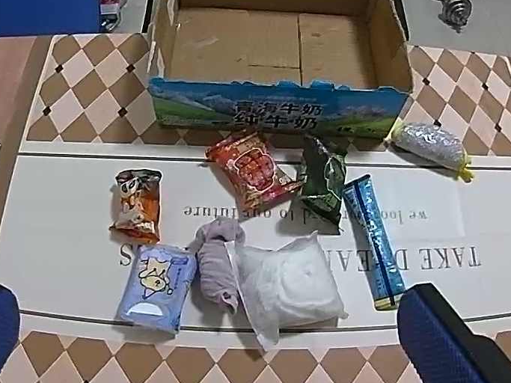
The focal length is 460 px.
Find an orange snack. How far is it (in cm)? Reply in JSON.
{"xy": [139, 205], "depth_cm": 52.6}
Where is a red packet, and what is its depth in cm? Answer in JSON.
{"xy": [254, 167], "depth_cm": 55.9}
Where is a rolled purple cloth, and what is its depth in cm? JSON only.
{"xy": [220, 261], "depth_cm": 49.6}
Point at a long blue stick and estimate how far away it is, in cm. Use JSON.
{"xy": [373, 242], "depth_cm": 51.2}
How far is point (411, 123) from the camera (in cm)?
62.7
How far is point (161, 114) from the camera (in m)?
0.595
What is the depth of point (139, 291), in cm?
48.7
